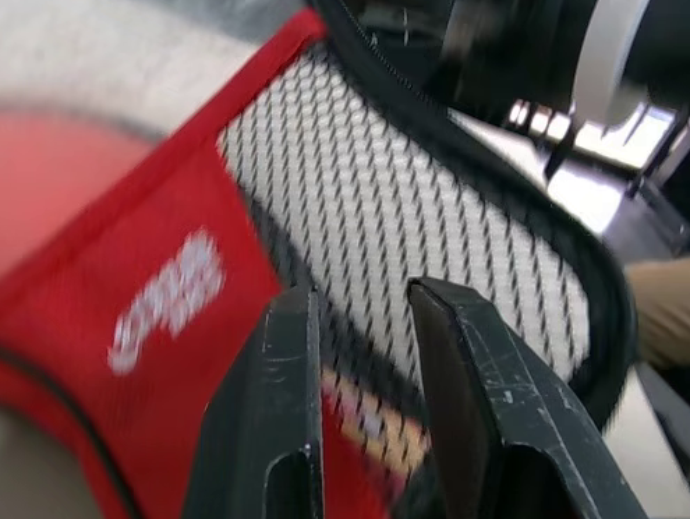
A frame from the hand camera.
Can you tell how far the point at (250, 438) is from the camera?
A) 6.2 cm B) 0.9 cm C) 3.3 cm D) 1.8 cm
A) 6.2 cm

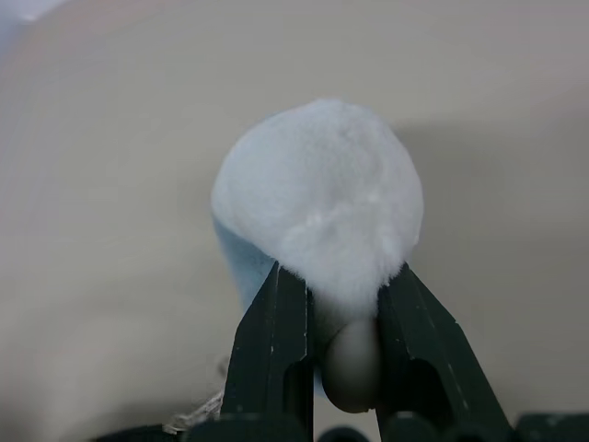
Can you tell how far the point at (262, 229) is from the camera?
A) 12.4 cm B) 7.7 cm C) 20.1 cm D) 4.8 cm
B) 7.7 cm

